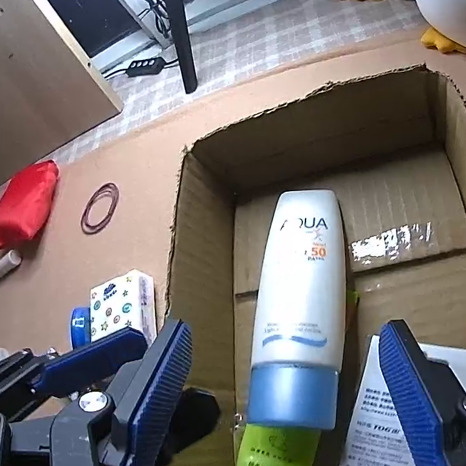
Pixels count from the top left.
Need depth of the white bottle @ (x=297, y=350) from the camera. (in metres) About 0.175 m.
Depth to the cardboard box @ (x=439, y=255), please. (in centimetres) Estimated at 20.7 cm.
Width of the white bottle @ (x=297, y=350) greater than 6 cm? No.
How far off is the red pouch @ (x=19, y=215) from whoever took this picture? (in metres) Approximately 0.364 m.
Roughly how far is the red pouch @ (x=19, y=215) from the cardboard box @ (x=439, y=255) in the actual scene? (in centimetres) Around 42.0 cm, point to point.
